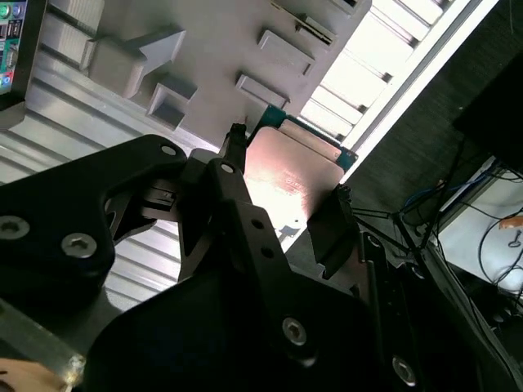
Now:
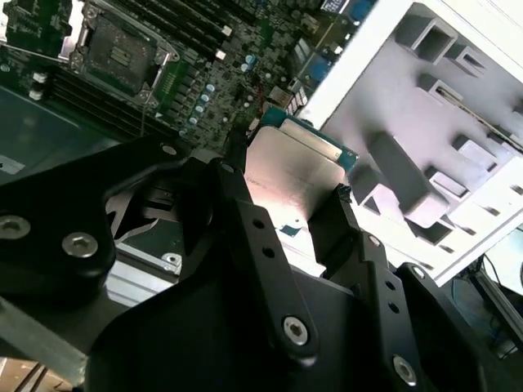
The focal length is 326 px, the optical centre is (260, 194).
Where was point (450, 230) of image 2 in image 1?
hidden
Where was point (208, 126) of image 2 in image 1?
out of view
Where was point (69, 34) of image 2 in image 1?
out of view
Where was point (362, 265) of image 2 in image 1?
on the gripper
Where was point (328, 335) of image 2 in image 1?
on the gripper
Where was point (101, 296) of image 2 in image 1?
on the gripper
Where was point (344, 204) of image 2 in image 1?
on the gripper
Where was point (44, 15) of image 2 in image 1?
out of view
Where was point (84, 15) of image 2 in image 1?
out of view
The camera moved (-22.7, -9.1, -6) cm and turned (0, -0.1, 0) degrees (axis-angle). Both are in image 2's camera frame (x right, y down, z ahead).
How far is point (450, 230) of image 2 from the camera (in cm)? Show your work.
Same point in image 1: hidden, so can't triangulate
Estimated depth ≈ 39.6 cm
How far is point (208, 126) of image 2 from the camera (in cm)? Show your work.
Same point in image 1: out of view, so can't triangulate
Estimated depth ≈ 35.6 cm
